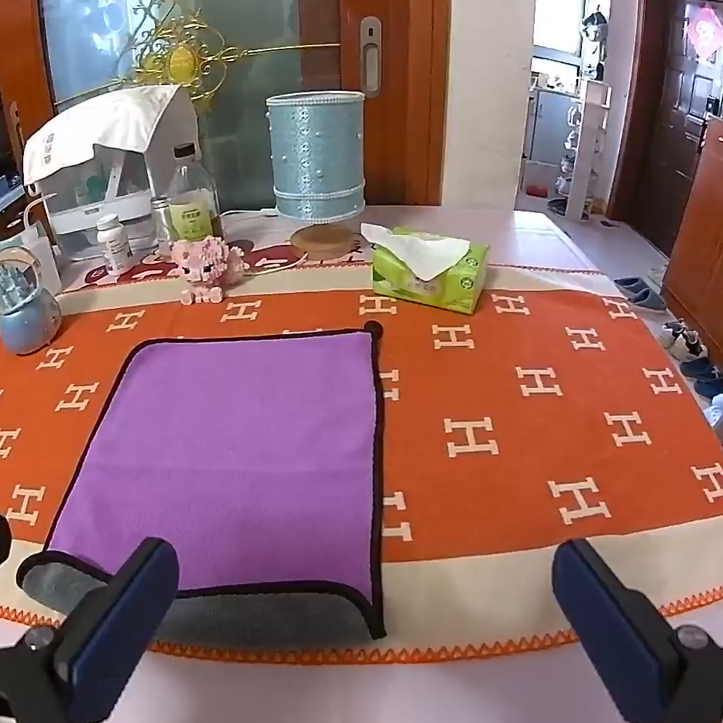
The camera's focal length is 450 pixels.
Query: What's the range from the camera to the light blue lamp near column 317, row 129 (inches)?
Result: 19.3 inches
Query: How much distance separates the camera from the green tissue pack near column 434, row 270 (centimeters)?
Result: 48.9 centimeters
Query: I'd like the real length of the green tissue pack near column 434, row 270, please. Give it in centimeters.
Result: 13.7 centimeters
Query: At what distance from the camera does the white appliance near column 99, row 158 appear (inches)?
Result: 21.9 inches
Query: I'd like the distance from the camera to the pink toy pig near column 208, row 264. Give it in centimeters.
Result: 53.2 centimeters
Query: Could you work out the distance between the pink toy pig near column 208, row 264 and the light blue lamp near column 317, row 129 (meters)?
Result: 0.228 meters
